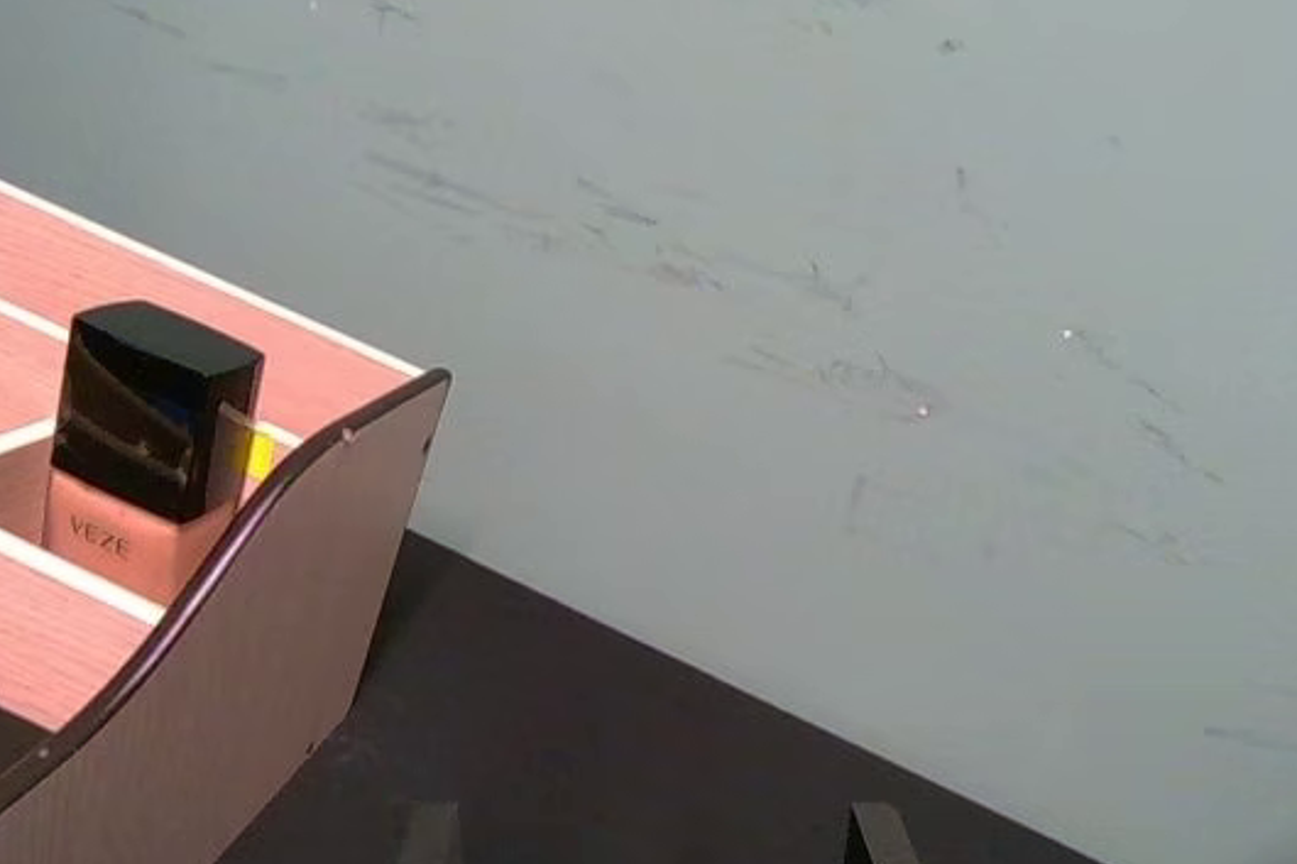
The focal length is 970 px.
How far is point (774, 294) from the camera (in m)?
0.411
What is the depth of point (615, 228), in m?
0.418
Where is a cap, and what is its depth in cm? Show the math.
Position in the image: (157, 385)
Opposite edges: (141, 507), (172, 311)
Apparent span = √((172 − 141)² + (507 − 311)²) = 198 px
Real span ≈ 4.8 cm
Distance = focal length × real span ÷ apparent span = 970 × 4.8 ÷ 198 = 23.5 cm
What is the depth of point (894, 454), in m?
0.422
